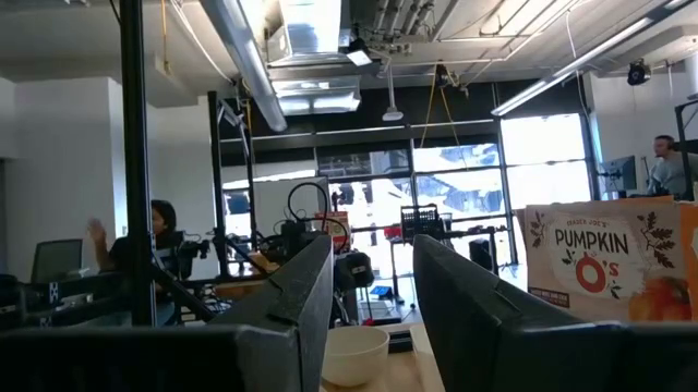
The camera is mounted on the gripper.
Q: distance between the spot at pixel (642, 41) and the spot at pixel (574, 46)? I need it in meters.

They're about 0.658 m apart.

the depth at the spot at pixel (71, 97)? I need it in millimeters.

I'd say 3292 mm.

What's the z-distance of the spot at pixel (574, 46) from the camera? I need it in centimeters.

The depth is 388.0 cm.

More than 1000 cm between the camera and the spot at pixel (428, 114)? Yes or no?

No.

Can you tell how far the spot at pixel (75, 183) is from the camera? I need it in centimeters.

I'd say 319.6 cm.

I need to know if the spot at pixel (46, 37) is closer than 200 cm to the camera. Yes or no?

No.

